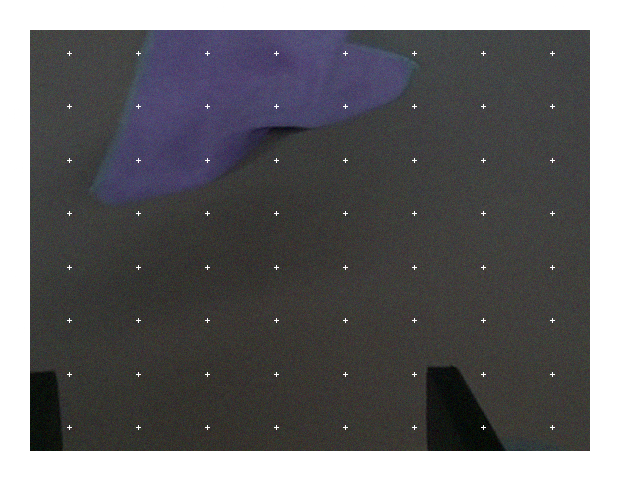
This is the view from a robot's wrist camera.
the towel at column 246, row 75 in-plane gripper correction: Left: 0.018m / up: 0.079m
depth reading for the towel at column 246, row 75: 0.484m
